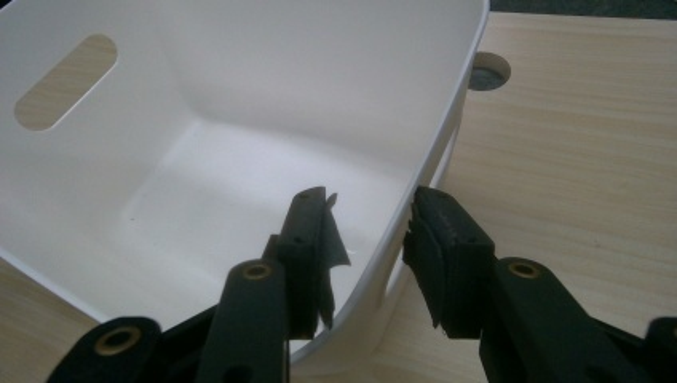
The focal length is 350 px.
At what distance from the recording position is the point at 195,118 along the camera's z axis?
313mm

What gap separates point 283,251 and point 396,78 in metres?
0.181

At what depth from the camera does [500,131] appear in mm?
266

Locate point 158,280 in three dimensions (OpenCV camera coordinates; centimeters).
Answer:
(-12.6, 6.2, 24.3)

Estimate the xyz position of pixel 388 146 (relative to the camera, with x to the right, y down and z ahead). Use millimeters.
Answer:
(38, -35, 258)

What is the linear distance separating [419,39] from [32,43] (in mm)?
242

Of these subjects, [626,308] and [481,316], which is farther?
[626,308]

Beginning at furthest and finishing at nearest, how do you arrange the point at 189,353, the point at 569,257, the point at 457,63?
the point at 569,257 > the point at 457,63 > the point at 189,353

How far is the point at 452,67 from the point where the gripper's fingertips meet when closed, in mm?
131

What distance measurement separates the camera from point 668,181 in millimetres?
224

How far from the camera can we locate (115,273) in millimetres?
232

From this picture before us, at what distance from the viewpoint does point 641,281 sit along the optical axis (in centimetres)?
20.2

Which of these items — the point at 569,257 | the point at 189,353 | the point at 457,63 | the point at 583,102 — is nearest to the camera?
the point at 189,353

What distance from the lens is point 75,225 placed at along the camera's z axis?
0.823 feet

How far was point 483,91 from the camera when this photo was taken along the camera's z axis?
0.946ft

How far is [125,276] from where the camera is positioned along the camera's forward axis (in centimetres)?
23.7

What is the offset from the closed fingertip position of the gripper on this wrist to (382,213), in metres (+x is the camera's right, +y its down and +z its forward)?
(0.024, 0.007, 0.139)

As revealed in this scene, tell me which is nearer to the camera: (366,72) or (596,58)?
(366,72)

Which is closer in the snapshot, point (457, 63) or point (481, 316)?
point (481, 316)

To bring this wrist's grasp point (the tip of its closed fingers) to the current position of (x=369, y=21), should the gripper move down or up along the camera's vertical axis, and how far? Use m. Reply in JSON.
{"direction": "up", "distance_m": 0.112}

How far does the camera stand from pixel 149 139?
29.1 centimetres

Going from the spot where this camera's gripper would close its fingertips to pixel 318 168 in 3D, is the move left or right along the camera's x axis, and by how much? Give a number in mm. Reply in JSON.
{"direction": "left", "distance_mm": 24}

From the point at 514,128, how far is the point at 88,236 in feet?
1.087

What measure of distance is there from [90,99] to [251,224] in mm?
148

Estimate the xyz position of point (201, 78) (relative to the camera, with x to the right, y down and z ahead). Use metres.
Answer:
(-0.115, -0.097, 0.295)

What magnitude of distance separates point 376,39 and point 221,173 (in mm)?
161

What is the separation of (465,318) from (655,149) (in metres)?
0.255
